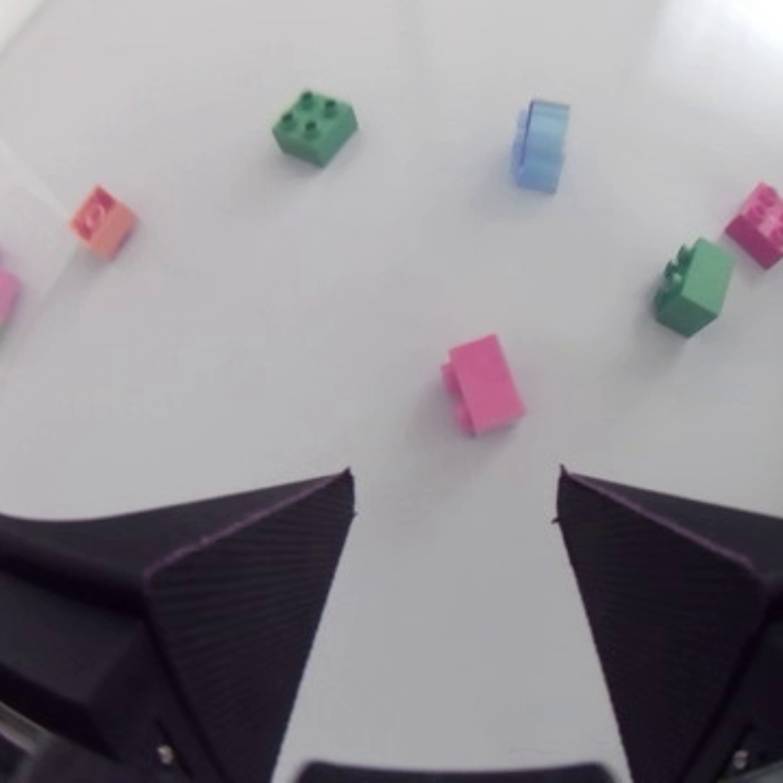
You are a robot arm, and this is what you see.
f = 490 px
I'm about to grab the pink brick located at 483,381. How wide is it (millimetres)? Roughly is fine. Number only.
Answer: 23
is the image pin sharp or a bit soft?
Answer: a bit soft
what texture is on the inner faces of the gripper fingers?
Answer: fine parallel ridges
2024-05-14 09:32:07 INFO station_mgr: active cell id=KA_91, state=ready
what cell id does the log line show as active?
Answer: The active cell id is KA_91.
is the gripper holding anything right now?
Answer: No, the jaws are open and empty.
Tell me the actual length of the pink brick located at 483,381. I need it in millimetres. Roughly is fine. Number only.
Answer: 34
